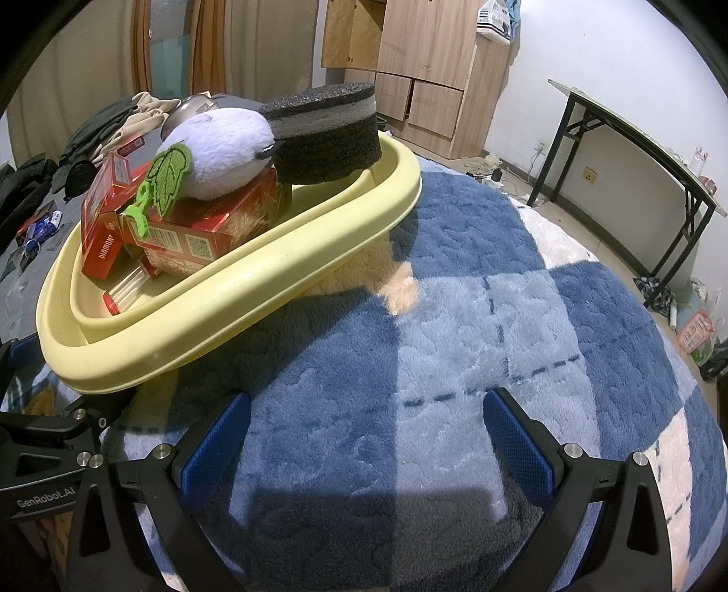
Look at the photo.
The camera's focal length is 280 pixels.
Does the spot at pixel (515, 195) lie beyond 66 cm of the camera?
Yes.
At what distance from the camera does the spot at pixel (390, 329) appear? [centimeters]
14.5
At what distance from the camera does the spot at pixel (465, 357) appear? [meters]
0.137
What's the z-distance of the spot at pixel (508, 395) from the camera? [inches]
4.3
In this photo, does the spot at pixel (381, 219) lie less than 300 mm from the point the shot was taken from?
Yes.
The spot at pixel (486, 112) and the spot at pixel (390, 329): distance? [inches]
81.9
